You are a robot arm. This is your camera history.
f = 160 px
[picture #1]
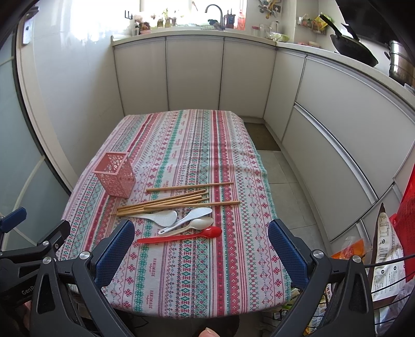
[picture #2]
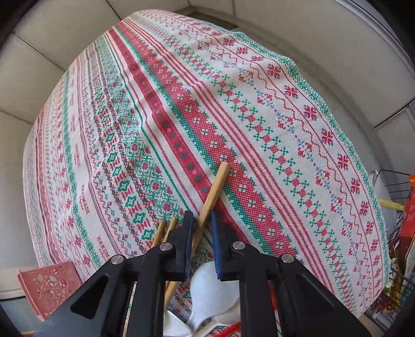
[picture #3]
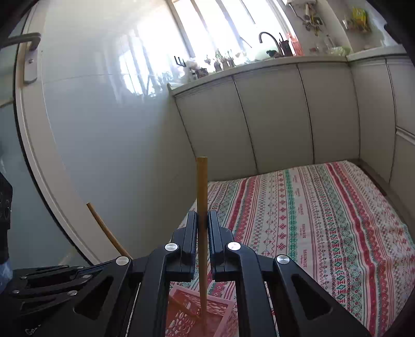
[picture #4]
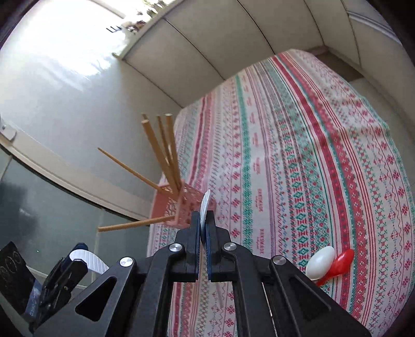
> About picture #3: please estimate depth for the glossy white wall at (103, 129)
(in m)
~0.481 m
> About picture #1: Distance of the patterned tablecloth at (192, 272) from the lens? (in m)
~0.281 m
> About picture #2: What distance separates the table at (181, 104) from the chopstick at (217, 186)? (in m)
~0.085 m
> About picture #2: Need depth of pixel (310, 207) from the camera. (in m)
~0.113 m
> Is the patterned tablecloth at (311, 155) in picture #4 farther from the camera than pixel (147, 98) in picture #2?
yes
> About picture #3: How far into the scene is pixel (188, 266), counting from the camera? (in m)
~0.068 m
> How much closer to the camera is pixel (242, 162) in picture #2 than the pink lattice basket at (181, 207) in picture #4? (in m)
0.112 m
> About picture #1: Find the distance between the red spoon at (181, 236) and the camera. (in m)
~0.333 m
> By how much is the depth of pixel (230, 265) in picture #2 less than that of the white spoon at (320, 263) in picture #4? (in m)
0.075 m
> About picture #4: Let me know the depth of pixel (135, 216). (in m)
~0.495 m
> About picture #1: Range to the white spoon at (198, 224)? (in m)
~0.342 m
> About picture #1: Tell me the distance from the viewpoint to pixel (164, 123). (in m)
~0.666 m
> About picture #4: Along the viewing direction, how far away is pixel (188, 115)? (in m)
~0.589 m
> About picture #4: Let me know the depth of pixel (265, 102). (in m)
~0.361 m
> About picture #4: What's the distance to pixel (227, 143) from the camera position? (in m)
~0.389 m
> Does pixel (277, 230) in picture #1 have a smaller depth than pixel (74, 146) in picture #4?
yes
